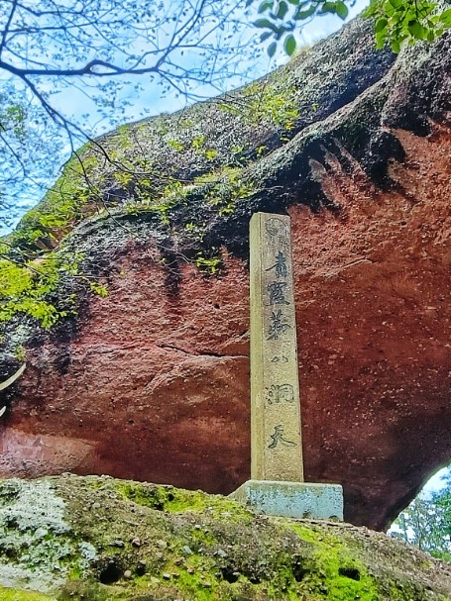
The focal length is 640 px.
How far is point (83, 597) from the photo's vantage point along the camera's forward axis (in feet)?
10.4

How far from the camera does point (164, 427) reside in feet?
35.0

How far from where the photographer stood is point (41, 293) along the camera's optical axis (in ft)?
30.0

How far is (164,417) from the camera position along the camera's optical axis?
34.7 ft

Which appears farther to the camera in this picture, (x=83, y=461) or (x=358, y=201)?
(x=83, y=461)

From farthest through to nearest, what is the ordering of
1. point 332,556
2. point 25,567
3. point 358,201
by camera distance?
point 358,201 → point 332,556 → point 25,567

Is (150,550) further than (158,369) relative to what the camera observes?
No

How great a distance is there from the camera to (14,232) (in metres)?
8.42

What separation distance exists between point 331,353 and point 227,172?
3.33m

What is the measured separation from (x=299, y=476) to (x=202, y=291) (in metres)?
4.69

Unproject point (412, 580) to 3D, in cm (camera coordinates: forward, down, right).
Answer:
(404, 165, 113)

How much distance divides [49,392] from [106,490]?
686 centimetres

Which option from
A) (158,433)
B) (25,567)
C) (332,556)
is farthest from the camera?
(158,433)

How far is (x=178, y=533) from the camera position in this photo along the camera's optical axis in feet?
12.1

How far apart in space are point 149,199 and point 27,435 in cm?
491

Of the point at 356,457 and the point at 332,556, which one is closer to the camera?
the point at 332,556

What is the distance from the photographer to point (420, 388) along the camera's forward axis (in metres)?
10.2

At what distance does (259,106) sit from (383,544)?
3911mm

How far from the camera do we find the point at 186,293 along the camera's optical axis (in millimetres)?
10447

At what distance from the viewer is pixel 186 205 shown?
412 inches

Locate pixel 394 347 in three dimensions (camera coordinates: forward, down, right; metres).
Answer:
(9.84, 0.68, 2.58)

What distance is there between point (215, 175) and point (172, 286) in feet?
6.32

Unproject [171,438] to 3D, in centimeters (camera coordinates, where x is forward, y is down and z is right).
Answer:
(1075, 213, -82)
